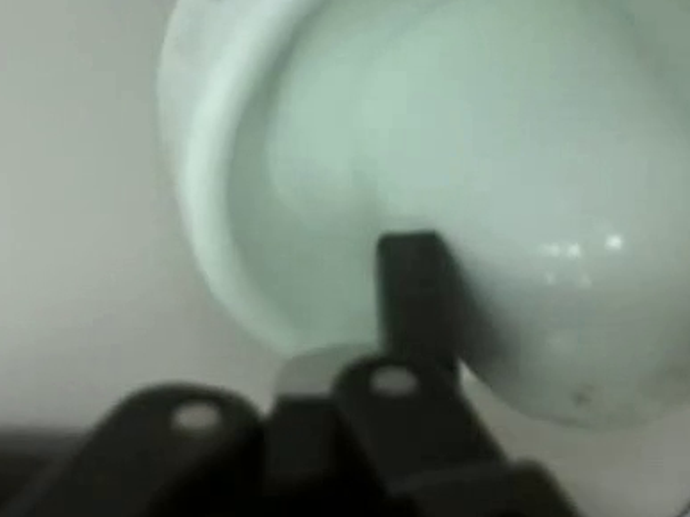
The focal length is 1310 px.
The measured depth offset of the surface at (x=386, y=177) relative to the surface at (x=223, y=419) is 6 centimetres.
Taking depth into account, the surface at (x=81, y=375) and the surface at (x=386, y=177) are 13 centimetres apart.
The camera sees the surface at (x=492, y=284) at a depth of 16 centimetres.
